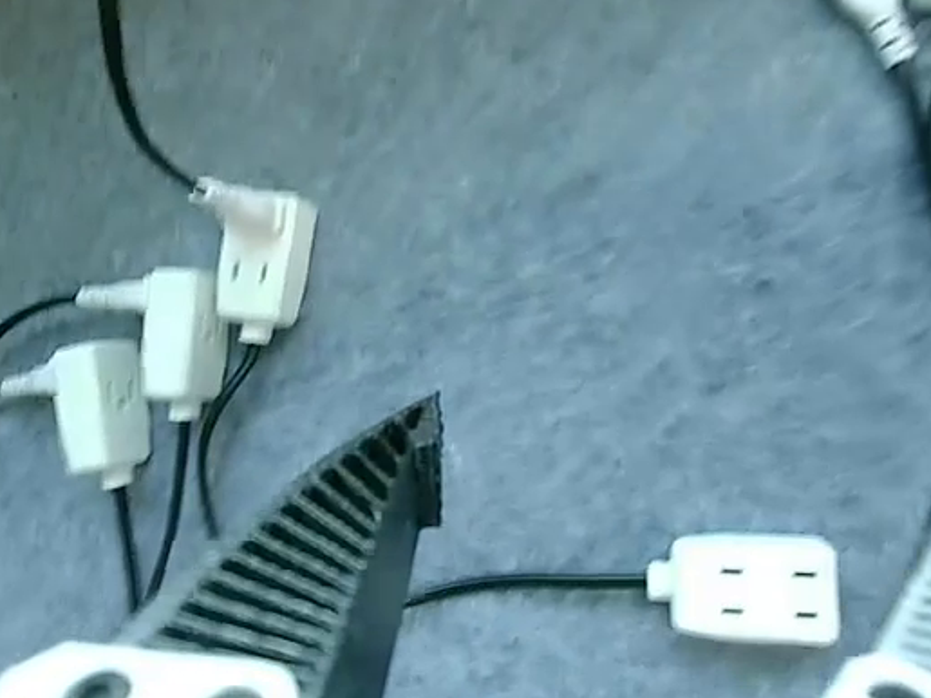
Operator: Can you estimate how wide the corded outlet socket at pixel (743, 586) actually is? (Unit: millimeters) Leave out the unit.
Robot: 32
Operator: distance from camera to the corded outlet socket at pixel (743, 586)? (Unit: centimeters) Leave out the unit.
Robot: 25.1
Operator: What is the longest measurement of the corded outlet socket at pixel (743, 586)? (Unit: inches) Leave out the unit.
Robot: 2.2
